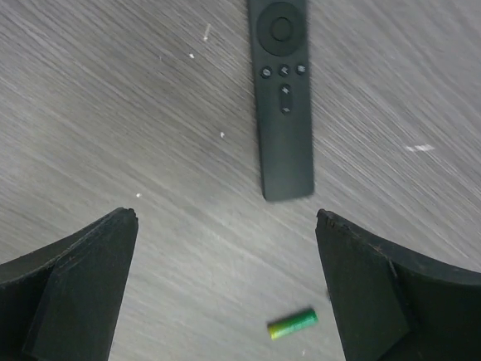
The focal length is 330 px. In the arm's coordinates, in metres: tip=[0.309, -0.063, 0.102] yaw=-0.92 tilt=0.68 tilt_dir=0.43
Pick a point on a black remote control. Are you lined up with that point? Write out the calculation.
Black remote control: pixel (277, 2)
Going straight down, the gripper lands at: (204, 179)
Error right in the image ≈ 0.045 m
Error up in the image ≈ 0.115 m
Image right, in the arm's axes = (cos(yaw), sin(yaw)) = (cos(-0.92), sin(-0.92)) = (0.606, -0.796)
Image up, in the arm's axes = (-sin(yaw), cos(yaw)) = (0.796, 0.606)
Move = error right * image right + error up * image up = 0.045 * (0.606, -0.796) + 0.115 * (0.796, 0.606) = (0.119, 0.034) m
Target = tip + move = (0.309, -0.063) + (0.119, 0.034) = (0.428, -0.029) m
Length of the move = sqrt(0.119^2 + 0.034^2) = 0.124 m
Lined up (within 0.02 m)? 0.124 >= 0.02, so no
